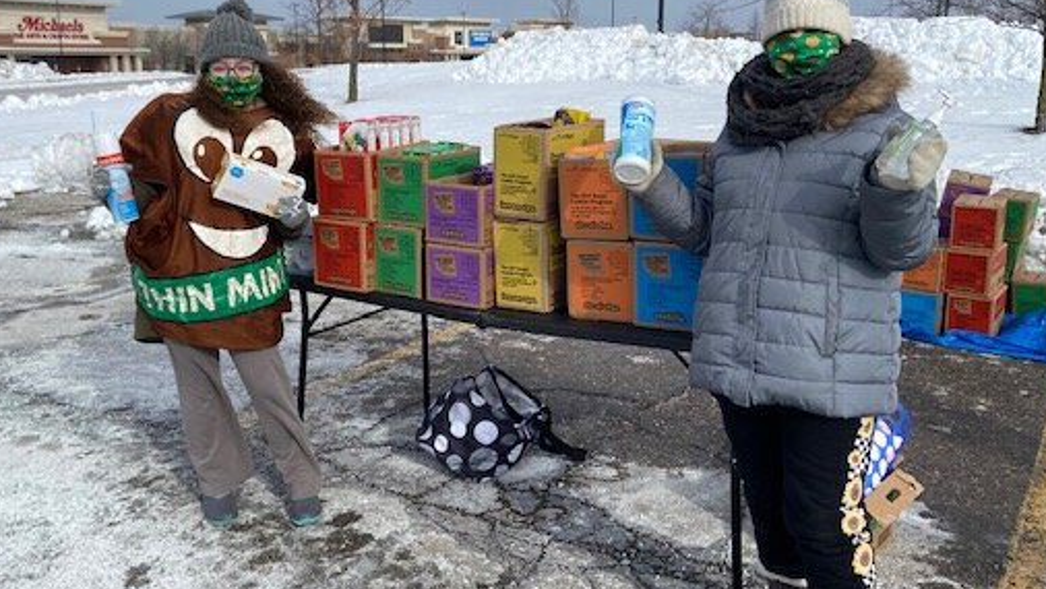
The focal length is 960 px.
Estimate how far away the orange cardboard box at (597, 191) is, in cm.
367.6
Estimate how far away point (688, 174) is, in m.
3.456
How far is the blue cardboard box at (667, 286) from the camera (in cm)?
353.9
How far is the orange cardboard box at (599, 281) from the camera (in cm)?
371.9
